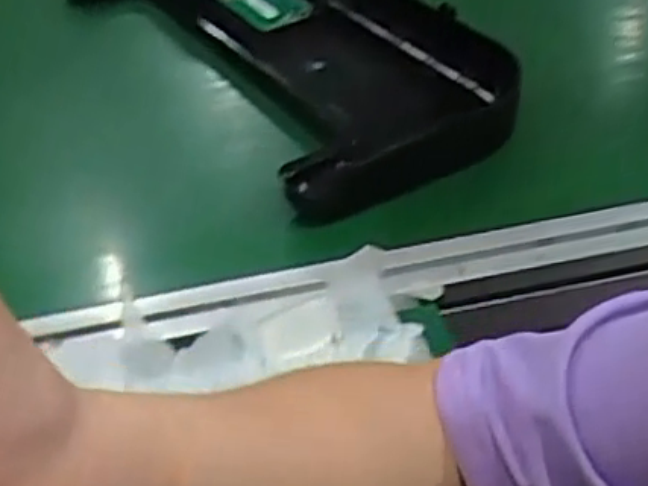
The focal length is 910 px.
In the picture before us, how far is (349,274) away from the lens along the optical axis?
0.55 metres

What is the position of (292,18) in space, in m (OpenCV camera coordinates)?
(-0.028, -0.193, 0.798)

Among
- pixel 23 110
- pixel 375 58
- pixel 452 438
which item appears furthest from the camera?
pixel 23 110

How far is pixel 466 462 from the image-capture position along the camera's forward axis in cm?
33.3

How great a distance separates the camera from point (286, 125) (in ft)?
2.25

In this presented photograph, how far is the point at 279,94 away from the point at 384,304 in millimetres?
258

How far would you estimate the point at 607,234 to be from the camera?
560 mm

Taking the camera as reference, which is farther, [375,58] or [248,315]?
[375,58]

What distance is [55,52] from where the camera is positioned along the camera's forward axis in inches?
34.06

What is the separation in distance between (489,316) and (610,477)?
10.67 inches

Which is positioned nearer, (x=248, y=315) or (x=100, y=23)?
(x=248, y=315)

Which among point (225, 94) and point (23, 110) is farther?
point (23, 110)

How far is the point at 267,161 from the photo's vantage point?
718 mm

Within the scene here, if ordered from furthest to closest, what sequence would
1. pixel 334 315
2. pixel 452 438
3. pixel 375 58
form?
pixel 375 58, pixel 334 315, pixel 452 438

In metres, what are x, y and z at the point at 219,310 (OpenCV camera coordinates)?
(-0.061, 0.040, 0.532)

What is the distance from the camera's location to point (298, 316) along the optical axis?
51.3 centimetres

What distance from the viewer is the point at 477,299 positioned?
22.03 inches

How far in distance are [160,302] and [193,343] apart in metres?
0.05

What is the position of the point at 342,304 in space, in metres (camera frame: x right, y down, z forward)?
(0.010, 0.035, 0.528)

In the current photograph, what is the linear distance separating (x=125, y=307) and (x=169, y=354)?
5.4cm

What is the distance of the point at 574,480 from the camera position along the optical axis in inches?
12.48

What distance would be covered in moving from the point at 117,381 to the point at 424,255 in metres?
0.20

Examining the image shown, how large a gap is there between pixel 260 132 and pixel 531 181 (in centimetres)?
63.4
